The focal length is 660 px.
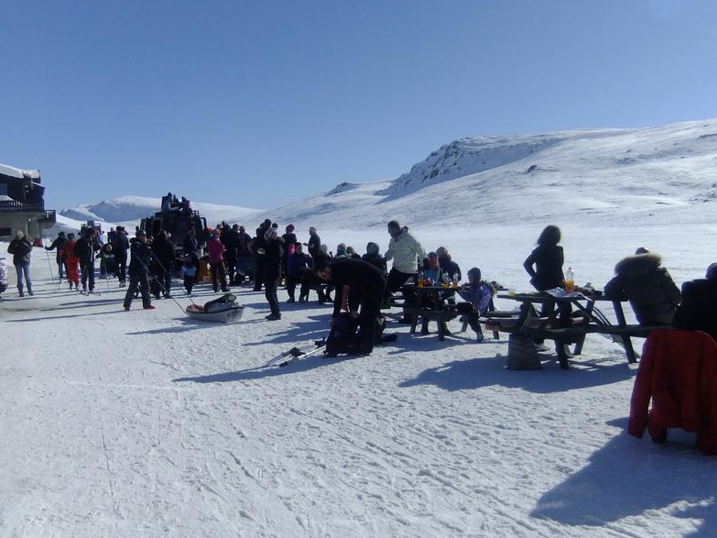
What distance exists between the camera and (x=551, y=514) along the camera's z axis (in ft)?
12.7

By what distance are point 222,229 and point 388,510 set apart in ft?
53.8

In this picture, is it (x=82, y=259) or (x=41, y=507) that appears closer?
(x=41, y=507)

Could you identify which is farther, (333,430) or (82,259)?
(82,259)

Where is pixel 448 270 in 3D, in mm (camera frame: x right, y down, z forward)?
(1639, 36, 11941)

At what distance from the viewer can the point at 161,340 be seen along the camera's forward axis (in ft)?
34.2

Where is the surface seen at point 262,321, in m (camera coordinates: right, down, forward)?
(-1.79, 0.97, 12.21)

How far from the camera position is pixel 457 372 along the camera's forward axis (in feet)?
24.7

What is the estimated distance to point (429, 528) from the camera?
3783 mm

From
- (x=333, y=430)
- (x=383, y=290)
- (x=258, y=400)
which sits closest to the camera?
(x=333, y=430)

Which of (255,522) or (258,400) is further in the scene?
(258,400)

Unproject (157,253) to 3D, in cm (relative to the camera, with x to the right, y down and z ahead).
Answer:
(-489, -38, 1602)

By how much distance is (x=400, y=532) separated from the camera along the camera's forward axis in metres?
3.74

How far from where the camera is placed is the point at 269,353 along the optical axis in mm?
9142

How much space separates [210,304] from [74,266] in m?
10.2

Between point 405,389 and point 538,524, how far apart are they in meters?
3.19

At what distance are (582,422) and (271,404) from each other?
9.60ft

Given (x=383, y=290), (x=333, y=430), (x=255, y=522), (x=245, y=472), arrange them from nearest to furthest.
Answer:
1. (x=255, y=522)
2. (x=245, y=472)
3. (x=333, y=430)
4. (x=383, y=290)

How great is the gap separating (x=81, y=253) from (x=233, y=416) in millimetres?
14892

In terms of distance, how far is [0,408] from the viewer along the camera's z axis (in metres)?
6.50

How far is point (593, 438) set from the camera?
5106 mm

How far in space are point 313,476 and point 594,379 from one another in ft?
12.2

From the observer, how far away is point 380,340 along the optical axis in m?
9.53
